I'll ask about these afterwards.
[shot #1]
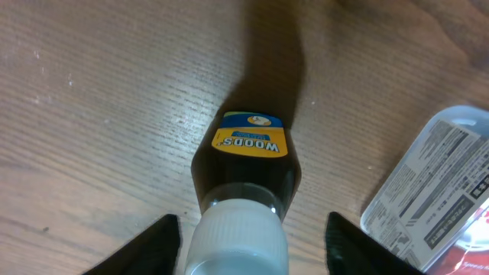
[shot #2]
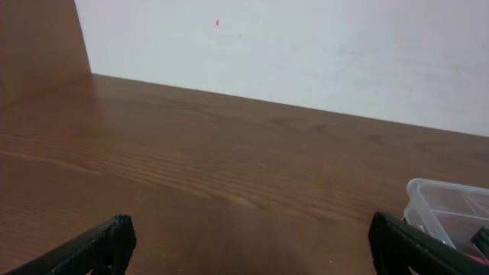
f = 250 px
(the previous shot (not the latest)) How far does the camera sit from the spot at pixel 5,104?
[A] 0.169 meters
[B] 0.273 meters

[A] 0.169 meters

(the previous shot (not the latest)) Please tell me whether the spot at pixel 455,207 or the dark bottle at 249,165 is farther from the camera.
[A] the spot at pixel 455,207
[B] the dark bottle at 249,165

[A] the spot at pixel 455,207

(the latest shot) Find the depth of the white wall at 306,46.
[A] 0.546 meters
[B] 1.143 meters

[A] 0.546 meters

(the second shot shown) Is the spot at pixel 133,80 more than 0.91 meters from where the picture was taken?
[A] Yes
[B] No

[B] No

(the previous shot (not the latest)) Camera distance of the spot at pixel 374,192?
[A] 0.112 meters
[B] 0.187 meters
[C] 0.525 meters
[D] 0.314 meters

[B] 0.187 meters

